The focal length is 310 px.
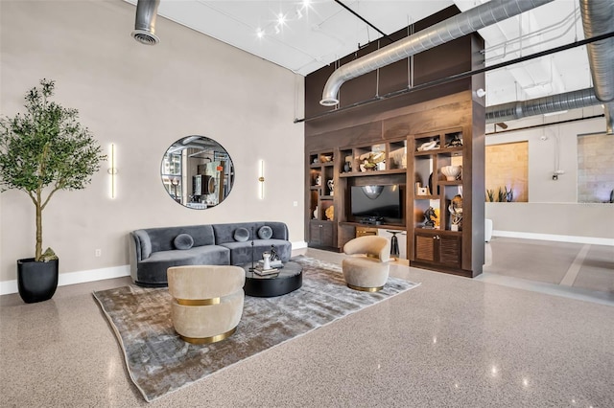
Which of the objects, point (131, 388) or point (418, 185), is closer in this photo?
point (131, 388)

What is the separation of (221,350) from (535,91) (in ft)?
30.1

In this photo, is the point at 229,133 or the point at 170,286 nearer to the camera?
the point at 170,286

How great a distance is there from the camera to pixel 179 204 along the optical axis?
6.03 metres

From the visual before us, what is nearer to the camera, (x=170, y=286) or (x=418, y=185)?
(x=170, y=286)

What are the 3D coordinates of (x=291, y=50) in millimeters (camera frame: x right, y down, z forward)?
(-360, -3505, 6977)

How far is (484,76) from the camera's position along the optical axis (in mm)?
5613

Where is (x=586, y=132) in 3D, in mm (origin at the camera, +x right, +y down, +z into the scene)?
(8868, -2266, 9719)

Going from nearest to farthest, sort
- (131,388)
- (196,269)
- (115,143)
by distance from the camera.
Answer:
(131,388) → (196,269) → (115,143)

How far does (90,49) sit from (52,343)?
4.53 metres

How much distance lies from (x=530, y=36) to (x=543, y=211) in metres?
7.13

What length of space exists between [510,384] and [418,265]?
148 inches

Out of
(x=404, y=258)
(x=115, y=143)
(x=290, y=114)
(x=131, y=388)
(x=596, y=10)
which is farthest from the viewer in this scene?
(x=290, y=114)

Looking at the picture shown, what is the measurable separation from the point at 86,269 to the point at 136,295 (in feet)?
4.78

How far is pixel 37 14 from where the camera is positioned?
4562 mm

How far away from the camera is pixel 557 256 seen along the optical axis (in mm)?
7273

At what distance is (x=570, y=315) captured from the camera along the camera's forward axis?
3609 millimetres

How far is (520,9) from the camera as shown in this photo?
3.67m

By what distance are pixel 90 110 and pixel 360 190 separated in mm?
5458

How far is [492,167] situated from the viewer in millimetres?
11867

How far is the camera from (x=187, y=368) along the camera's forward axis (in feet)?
7.95

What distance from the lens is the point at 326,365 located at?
8.24ft

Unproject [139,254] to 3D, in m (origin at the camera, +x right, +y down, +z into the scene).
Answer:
(-2.57, 0.77, 4.71)
